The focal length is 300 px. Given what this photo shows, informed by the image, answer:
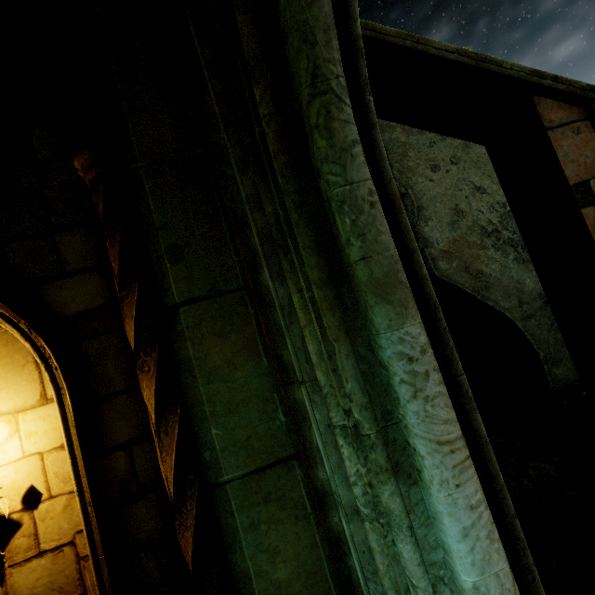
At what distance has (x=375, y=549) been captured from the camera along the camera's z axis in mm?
1084

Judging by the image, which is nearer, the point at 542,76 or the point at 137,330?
the point at 137,330

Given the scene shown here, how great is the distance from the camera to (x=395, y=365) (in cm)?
92

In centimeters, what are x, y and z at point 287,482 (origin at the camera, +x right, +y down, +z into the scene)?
(-8, 143, 229)

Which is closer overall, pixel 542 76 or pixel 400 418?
pixel 400 418

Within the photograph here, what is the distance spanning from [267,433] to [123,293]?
168 cm

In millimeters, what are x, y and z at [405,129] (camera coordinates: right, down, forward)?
(2012, -3118, 5527)

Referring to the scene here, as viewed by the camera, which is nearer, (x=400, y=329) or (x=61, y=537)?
(x=400, y=329)

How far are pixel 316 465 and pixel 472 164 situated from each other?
5903mm

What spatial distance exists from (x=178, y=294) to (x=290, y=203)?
5.51ft

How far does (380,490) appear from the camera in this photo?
961 millimetres

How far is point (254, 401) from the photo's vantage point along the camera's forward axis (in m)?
2.35

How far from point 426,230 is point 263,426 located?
179 inches

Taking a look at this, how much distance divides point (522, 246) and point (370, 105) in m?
5.60

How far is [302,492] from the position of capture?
7.54 ft

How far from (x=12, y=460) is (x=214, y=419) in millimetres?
2194

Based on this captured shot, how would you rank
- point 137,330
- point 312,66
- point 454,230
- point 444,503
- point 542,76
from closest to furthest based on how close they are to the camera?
point 444,503, point 312,66, point 137,330, point 542,76, point 454,230

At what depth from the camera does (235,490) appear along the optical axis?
2250mm

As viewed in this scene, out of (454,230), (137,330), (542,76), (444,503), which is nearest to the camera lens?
(444,503)

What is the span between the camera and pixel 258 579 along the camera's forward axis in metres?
2.18

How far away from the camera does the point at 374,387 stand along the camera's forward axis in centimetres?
101

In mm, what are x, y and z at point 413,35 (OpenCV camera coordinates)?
(1208, -2732, 3105)

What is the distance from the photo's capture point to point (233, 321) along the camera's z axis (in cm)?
242
